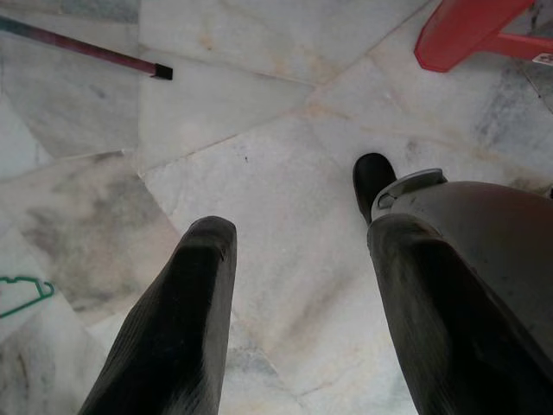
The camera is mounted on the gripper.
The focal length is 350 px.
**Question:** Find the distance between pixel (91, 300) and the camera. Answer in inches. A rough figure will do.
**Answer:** 29

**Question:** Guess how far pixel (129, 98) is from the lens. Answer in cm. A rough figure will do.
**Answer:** 66

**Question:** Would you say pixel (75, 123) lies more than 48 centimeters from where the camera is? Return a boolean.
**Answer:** true

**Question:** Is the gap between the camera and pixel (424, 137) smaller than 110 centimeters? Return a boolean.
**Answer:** true

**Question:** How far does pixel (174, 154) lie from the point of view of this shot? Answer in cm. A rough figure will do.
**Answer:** 66

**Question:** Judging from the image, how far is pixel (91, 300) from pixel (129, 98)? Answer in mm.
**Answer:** 422

